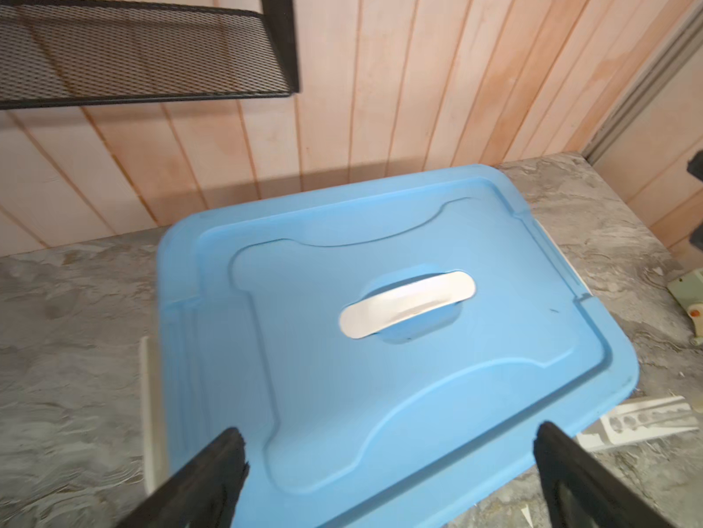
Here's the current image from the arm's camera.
Between the white handle located at column 412, row 299 and the blue lid located at column 389, row 424, the end effector is closest to the blue lid.
